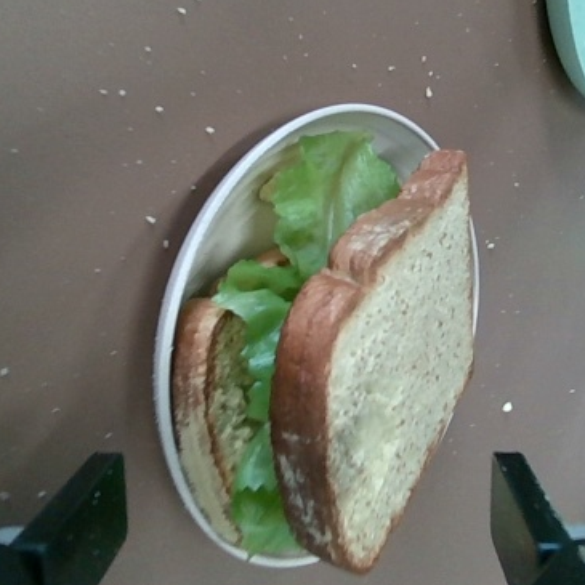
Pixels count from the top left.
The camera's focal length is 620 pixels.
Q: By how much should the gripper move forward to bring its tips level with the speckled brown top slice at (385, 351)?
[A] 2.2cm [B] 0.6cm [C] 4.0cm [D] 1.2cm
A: C
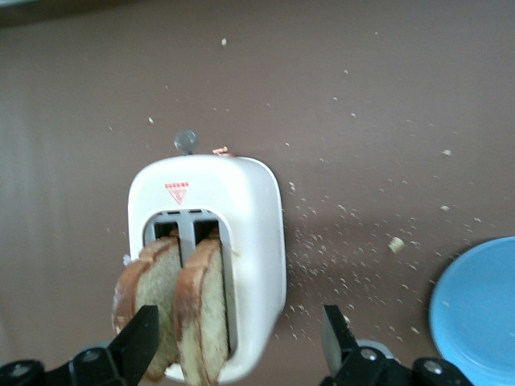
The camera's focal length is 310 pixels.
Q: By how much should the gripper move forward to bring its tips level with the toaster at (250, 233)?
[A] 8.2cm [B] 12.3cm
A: B
